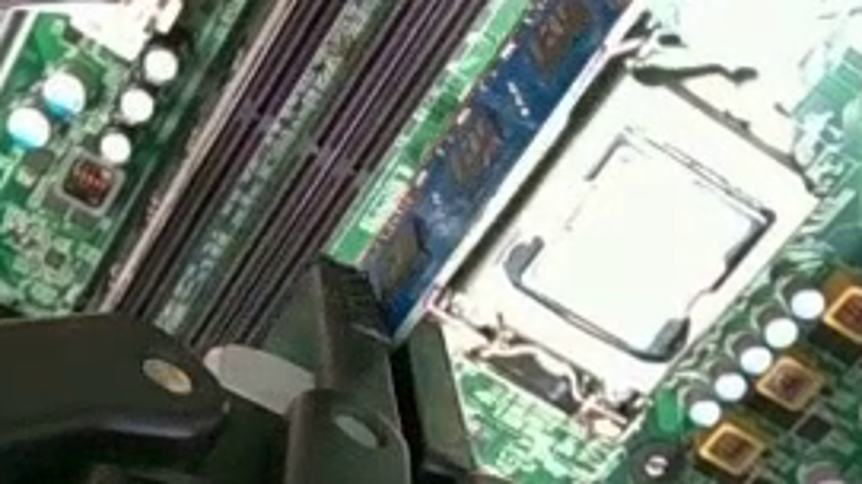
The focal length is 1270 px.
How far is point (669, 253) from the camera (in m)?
0.240
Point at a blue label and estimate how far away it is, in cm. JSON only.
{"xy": [523, 93], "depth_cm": 22.9}
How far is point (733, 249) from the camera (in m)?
0.239
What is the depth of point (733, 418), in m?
0.260
